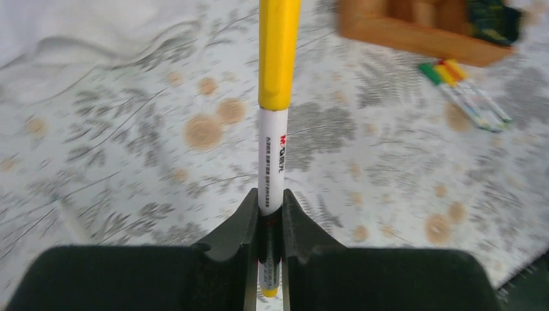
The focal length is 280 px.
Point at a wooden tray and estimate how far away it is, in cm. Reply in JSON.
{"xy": [418, 26], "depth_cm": 35.7}
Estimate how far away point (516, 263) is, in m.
0.395
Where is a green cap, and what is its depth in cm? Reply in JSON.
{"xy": [426, 67], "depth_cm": 40.2}
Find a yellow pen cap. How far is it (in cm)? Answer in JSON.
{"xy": [277, 37], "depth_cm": 7.8}
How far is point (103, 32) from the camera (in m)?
0.258
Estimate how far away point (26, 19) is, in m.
0.231
